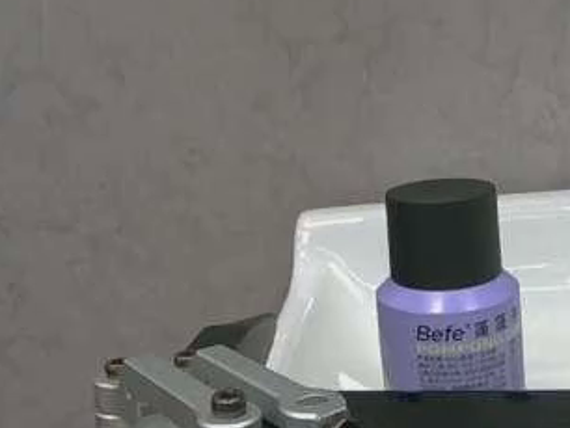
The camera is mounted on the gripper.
Query: Tell me the distance from the camera to the shampoo @ (447, 293). Round it. Spell it out.
Result: Eight inches.
Query: Is the distance from the camera to the spot at pixel (457, 298) greater than the distance to the spot at pixel (4, 326)? Return a boolean.
Result: False
Query: Taking depth into account, what's the distance between the spot at pixel (4, 326) and the shampoo @ (447, 293)? Round it. Spell it out.
Result: Fifteen inches.
